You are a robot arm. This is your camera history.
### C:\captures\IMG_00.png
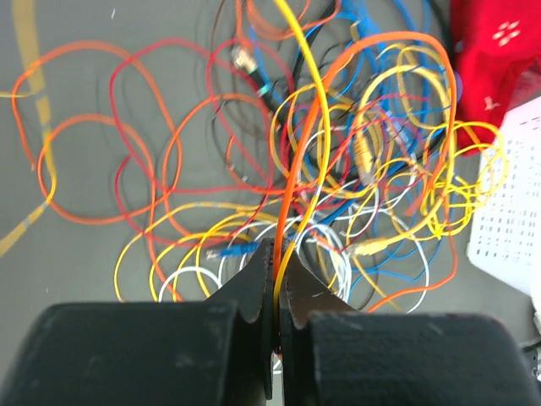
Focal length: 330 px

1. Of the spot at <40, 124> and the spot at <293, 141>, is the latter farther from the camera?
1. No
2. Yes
2
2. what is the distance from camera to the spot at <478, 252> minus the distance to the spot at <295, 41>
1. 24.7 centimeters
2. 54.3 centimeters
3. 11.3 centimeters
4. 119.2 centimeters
3
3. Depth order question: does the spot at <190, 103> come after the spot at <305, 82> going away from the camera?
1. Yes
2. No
2
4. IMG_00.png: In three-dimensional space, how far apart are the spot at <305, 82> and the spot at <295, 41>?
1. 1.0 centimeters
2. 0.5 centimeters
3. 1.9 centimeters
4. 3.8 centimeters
4
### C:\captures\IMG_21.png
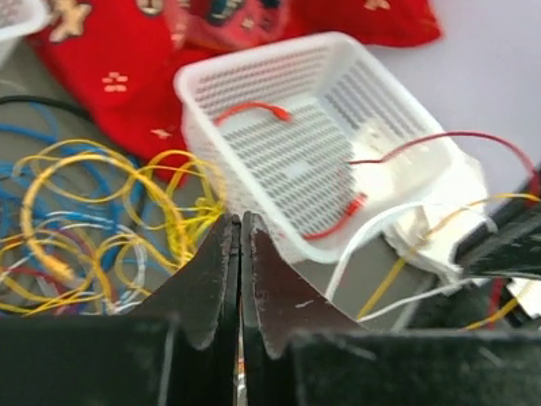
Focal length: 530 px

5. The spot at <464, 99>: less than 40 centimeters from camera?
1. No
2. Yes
1
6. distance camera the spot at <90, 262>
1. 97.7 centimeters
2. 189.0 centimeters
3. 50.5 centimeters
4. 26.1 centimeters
3
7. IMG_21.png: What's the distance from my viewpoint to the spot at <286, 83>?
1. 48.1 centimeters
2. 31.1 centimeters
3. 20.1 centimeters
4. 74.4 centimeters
4
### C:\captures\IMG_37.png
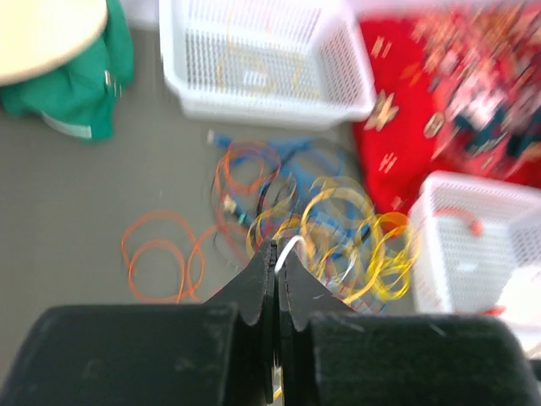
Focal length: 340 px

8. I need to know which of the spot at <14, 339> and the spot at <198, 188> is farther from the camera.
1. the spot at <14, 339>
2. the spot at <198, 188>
2
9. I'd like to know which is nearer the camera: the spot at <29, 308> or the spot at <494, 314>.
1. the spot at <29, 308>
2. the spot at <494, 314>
1
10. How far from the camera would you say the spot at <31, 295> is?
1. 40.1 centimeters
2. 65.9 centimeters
1
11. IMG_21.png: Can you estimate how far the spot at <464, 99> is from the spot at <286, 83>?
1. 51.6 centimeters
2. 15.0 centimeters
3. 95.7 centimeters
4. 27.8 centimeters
4
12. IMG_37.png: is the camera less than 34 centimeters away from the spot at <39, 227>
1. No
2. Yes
1
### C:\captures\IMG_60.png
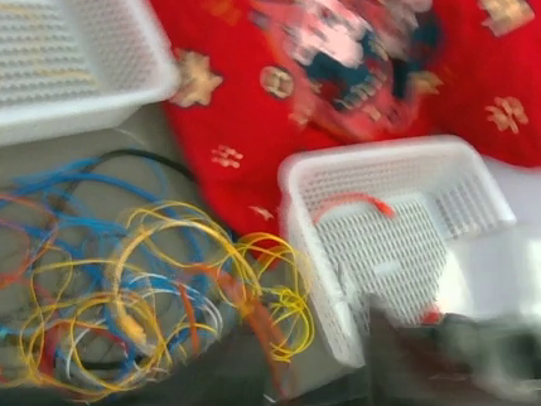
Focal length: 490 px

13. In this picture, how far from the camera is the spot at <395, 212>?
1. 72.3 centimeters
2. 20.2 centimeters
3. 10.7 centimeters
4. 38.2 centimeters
1
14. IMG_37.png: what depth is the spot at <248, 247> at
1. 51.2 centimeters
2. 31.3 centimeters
1
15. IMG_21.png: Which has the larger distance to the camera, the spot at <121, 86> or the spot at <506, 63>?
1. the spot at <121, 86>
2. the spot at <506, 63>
2
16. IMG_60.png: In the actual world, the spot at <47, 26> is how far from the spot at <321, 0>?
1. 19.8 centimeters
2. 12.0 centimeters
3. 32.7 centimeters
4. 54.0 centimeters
3
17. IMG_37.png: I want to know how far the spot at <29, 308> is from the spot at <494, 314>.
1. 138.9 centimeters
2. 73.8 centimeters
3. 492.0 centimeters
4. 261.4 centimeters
2
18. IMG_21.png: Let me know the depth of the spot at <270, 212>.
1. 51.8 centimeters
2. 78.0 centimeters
1
